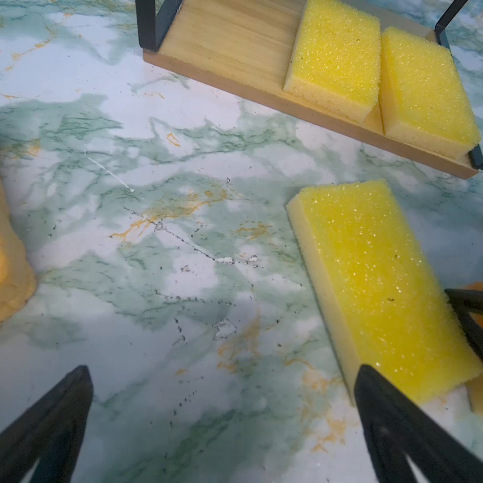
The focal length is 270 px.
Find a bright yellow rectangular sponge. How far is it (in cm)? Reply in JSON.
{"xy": [389, 316], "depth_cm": 14.4}
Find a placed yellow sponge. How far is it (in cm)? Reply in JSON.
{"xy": [429, 119], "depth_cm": 20.8}
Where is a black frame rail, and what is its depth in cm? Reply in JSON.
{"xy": [166, 15], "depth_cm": 21.8}
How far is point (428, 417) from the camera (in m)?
0.072
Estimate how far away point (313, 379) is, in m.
0.144
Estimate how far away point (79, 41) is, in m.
0.206
